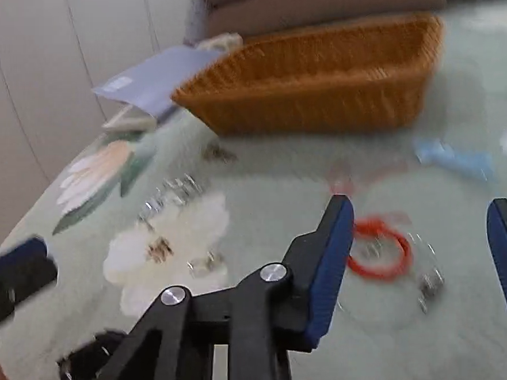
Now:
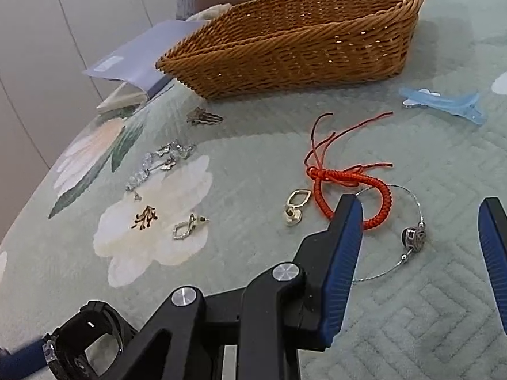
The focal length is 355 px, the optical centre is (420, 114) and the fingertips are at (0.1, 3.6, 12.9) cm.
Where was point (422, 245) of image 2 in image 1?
[438, 293]
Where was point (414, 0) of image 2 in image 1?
[428, 54]
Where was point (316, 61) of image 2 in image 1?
[331, 108]
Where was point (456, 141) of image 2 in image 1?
[467, 195]
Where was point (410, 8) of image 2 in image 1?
[424, 62]
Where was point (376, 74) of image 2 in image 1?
[390, 125]
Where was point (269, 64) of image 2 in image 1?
[285, 106]
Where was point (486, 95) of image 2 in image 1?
[495, 150]
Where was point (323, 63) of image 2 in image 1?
[338, 110]
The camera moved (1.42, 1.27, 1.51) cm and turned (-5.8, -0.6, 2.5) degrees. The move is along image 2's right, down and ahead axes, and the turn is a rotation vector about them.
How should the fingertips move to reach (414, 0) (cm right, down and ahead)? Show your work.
Match in image 1: (428, 54)
Lens distortion: too large to triangulate
Depth by eye ≈ 25.9 cm
Right of the camera ≈ -0.4 cm
Down from the camera ≈ -8.6 cm
From the fingertips = (right, down, depth) - fingertips = (-0.4, -8.6, 25.9) - (0.1, 3.6, 12.9) = (-0.5, -12.2, 13.0) cm
Between the fingers? no
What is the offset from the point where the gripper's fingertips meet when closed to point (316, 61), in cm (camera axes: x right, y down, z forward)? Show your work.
Match in image 1: (331, 108)
Lens distortion: too large to triangulate
Depth by eye ≈ 28.0 cm
Right of the camera ≈ -8.5 cm
Down from the camera ≈ -4.4 cm
From the fingertips = (right, down, depth) - fingertips = (-8.5, -4.4, 28.0) - (0.1, 3.6, 12.9) = (-8.6, -8.0, 15.1) cm
Between the fingers? no
